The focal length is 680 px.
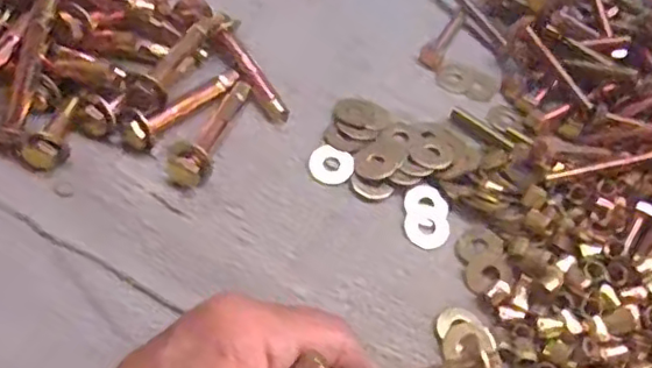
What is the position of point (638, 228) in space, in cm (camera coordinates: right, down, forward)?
(14.4, 2.1, 31.0)

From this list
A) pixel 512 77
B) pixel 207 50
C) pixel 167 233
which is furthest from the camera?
pixel 512 77

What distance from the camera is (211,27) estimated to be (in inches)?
13.49

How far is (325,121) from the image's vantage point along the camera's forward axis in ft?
1.106

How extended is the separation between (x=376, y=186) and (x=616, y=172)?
118 millimetres

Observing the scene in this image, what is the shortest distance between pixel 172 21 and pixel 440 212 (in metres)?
0.166

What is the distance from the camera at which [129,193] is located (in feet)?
0.952

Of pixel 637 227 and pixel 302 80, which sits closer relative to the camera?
pixel 637 227

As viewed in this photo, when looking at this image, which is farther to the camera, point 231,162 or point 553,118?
point 553,118

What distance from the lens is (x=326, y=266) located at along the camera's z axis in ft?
0.957

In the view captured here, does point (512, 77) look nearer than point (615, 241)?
No

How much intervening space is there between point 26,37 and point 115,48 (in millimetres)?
38

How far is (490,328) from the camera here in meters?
0.282

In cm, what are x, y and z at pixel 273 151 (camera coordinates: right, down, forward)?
(-2.5, -1.5, 32.3)

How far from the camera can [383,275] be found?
29.6cm

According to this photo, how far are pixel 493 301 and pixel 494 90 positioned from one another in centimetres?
13.5

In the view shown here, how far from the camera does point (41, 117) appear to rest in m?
0.297

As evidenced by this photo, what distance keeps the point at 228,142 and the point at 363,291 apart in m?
0.095

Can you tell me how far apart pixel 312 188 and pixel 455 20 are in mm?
152

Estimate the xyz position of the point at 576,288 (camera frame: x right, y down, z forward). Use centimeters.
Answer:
(10.8, 4.5, 29.2)

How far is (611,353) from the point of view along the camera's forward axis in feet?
0.904

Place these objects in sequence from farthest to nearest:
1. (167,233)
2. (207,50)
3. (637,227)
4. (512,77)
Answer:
1. (512,77)
2. (207,50)
3. (637,227)
4. (167,233)

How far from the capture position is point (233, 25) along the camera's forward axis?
13.82 inches
